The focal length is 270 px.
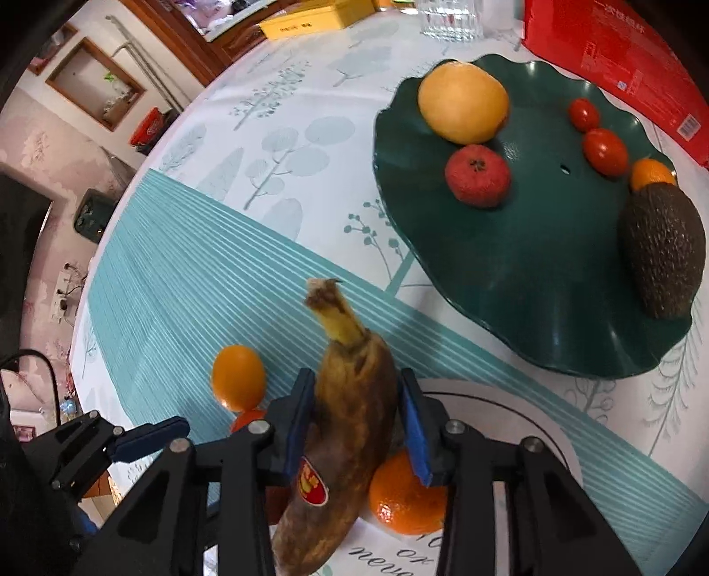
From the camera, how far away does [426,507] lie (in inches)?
3.08

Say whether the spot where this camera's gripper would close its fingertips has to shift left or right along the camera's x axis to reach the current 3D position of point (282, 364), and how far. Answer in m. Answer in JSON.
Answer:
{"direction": "left", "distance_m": 0.043}

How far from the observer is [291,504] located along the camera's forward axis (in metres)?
0.098

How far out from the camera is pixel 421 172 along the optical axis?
13.2 cm

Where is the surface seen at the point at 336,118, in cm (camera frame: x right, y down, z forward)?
(-1.5, -15.1, 18.1)

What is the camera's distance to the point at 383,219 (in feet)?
0.493

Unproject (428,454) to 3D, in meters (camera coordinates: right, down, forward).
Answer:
(0.022, 0.045, 0.071)

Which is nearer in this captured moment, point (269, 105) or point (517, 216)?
point (517, 216)

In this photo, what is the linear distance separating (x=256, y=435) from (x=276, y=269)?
0.366 ft

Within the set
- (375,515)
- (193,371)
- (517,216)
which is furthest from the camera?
(193,371)

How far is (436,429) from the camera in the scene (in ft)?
0.260

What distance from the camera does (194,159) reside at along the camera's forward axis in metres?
0.231

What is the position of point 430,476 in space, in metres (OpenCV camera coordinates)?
(0.022, 0.049, 0.065)

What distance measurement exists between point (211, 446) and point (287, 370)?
7.9cm

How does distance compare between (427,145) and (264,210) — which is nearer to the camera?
(427,145)

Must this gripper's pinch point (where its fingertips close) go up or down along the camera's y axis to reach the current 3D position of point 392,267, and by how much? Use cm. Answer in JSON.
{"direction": "up", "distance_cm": 5.6}

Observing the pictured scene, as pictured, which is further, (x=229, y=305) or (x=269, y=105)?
(x=269, y=105)

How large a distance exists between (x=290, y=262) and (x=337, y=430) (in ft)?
0.341

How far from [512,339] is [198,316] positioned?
19.5cm

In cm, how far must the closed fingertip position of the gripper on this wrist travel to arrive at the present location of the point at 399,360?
2.2

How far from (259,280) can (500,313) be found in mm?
139

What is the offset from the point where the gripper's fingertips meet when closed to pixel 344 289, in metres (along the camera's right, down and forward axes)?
(-0.007, -0.045, 0.018)

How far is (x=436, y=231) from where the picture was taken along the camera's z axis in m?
0.119

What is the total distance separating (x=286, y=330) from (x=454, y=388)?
0.319 feet

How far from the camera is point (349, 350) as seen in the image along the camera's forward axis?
0.092 m

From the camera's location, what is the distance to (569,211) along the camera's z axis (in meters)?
0.113

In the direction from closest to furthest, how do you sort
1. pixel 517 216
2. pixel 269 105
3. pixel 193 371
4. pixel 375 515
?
1. pixel 375 515
2. pixel 517 216
3. pixel 193 371
4. pixel 269 105
